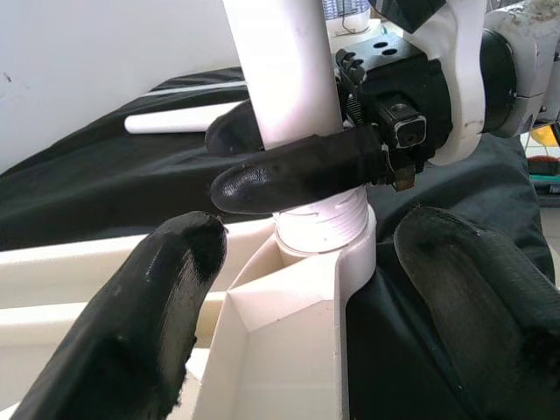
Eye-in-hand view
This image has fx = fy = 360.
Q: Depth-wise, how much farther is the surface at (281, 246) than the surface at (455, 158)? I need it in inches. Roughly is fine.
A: 1 inch
